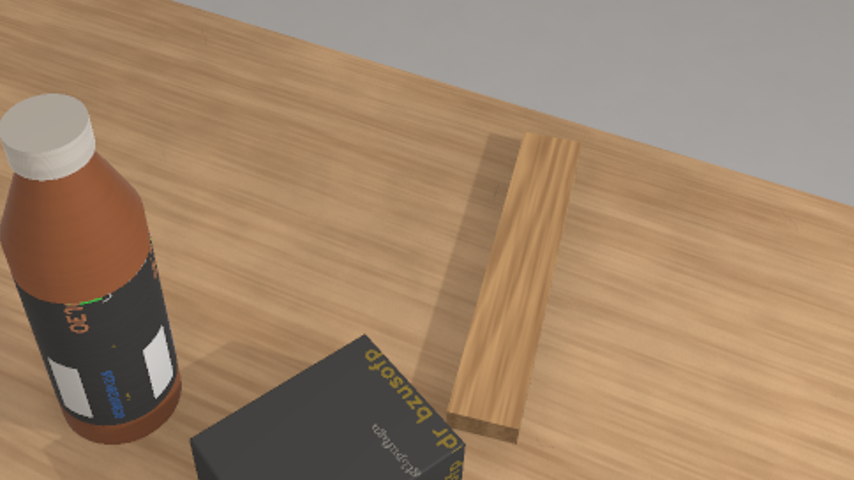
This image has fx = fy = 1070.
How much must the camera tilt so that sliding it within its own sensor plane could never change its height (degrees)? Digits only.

42

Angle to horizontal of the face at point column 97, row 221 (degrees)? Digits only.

67

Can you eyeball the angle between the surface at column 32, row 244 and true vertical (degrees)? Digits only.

23

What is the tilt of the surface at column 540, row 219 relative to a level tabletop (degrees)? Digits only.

0

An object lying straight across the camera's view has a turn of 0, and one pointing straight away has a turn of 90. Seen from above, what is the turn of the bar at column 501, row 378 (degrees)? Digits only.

76

